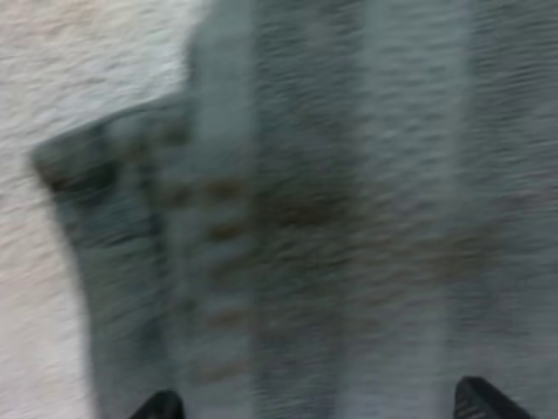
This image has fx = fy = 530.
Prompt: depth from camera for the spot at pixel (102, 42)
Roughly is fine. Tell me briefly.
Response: Looks like 16 centimeters.

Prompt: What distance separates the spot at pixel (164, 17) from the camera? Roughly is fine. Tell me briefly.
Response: I'd estimate 16 centimeters.

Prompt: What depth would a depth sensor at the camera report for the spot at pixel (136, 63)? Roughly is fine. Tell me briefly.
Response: Somewhere near 16 centimeters.

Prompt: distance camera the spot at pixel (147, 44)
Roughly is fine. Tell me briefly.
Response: Depth: 16 centimeters.

